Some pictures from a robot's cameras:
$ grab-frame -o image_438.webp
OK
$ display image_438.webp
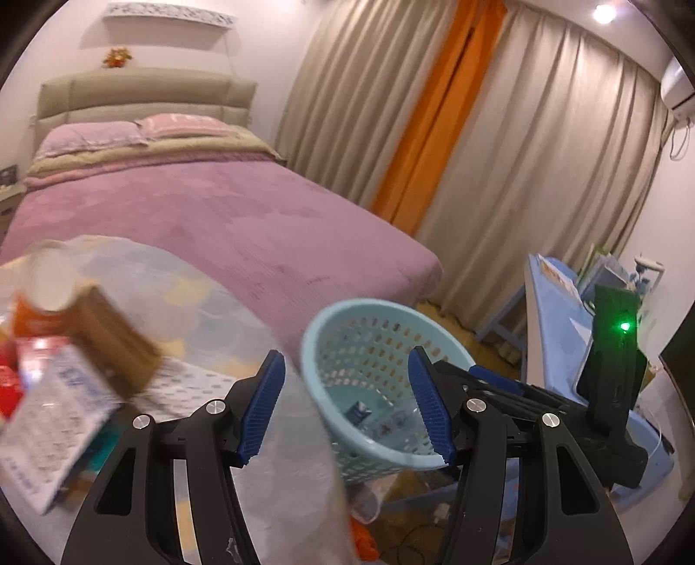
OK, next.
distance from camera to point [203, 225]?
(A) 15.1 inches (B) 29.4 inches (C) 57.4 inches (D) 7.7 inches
B
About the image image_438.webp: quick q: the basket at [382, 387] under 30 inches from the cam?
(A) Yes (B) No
A
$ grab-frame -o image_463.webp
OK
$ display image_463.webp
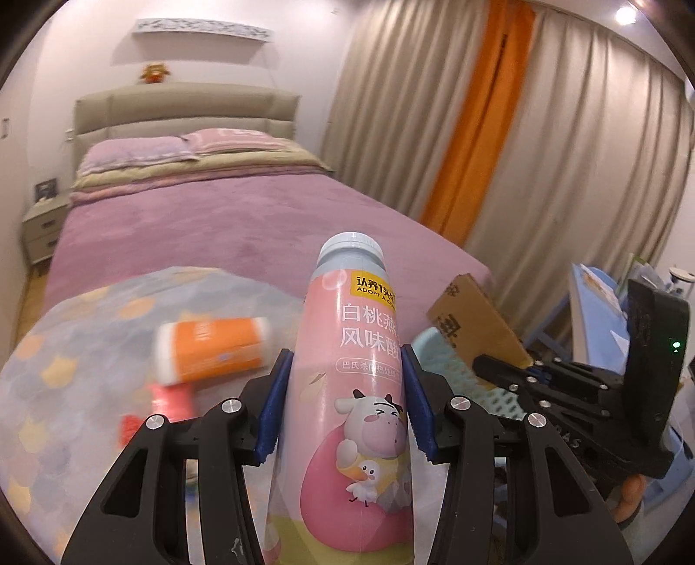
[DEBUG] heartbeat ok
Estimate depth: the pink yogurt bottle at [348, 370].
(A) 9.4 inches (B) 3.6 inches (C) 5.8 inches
B
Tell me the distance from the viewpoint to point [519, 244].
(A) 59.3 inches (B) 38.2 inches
A
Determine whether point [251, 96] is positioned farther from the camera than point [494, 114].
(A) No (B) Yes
B
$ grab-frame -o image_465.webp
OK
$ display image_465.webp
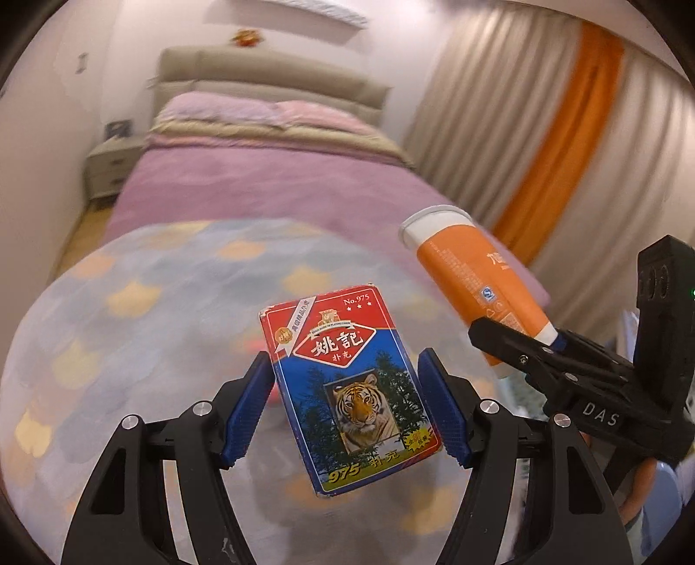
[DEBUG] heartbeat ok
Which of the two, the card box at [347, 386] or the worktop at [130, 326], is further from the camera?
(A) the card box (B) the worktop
B
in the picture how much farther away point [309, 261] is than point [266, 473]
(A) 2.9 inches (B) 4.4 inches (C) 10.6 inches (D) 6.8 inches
D
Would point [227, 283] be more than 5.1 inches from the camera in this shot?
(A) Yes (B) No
A
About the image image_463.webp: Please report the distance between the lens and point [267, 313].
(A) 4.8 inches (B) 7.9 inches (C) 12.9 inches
C
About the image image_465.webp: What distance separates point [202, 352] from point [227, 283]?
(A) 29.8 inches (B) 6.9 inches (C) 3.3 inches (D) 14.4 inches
C
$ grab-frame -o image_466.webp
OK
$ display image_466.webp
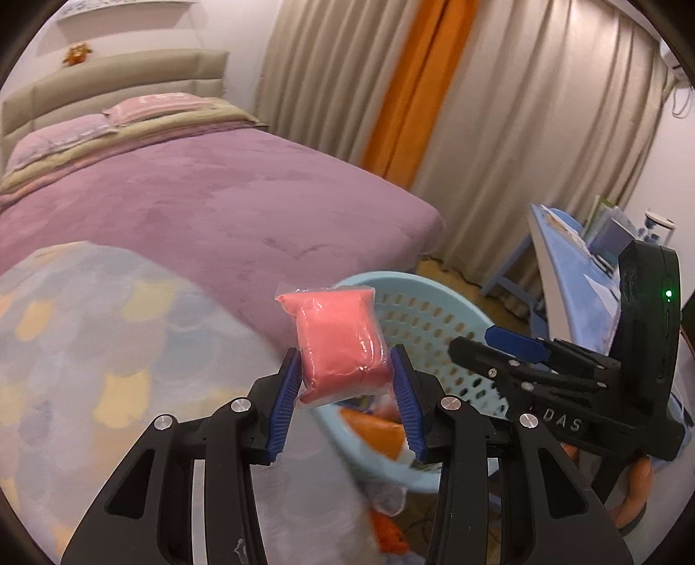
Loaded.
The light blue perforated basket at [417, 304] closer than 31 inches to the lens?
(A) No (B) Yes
B
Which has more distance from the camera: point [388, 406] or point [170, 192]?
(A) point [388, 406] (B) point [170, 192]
B
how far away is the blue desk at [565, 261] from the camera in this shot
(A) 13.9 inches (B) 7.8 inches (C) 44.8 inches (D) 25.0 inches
D
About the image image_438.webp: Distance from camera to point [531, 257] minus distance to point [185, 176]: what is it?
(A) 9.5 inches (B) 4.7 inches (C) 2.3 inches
A
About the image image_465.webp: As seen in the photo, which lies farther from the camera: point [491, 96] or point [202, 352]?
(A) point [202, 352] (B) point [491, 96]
B
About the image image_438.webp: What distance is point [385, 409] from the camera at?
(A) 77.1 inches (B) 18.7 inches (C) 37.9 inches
B
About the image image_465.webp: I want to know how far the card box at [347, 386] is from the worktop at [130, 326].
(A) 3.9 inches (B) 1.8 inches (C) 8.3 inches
C
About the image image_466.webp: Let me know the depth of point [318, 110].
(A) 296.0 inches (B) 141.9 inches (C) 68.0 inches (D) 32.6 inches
C
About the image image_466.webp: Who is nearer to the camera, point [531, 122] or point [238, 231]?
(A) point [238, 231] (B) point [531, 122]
A
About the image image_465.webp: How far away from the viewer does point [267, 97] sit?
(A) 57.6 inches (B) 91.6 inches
A
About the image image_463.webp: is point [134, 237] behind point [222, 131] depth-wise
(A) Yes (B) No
B
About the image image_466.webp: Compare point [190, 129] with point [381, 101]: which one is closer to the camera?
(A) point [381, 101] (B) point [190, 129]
B
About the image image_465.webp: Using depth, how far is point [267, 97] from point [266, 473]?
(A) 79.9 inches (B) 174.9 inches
A
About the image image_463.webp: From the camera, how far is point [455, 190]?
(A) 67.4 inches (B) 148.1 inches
A
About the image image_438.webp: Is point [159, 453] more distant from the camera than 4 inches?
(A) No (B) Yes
A
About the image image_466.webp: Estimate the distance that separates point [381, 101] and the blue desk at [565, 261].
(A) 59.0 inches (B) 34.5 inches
A
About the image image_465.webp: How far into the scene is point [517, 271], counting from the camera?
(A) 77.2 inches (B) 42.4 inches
B
